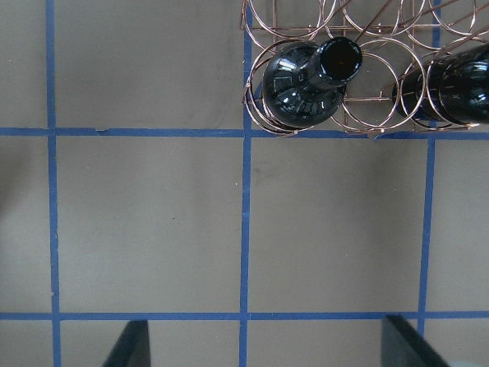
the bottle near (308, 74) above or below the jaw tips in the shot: above
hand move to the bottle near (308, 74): 3.9 cm to the right, 12.5 cm up, 11.4 cm forward
